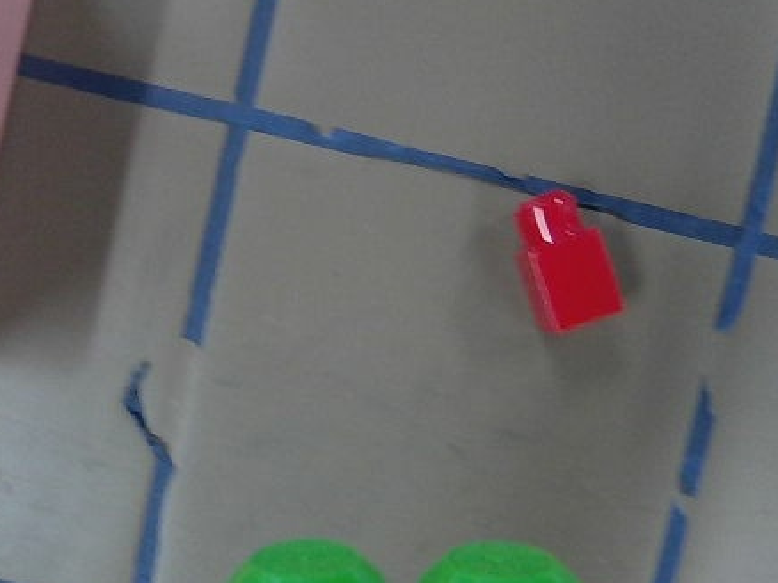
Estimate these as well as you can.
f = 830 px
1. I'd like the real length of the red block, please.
The longest measurement of the red block is around 5.8 centimeters.
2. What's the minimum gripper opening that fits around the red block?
The physical width of the red block comes out to 3.6 centimeters.
